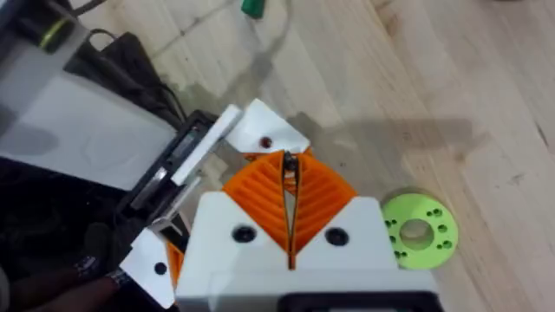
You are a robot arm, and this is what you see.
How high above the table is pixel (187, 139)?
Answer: 198 mm
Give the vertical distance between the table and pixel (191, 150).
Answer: 198 mm
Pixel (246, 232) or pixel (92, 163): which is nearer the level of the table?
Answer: pixel (92, 163)
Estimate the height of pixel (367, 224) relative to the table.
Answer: 308 mm
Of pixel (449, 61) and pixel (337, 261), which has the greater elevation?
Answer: pixel (337, 261)
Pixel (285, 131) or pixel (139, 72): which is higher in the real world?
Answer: pixel (285, 131)
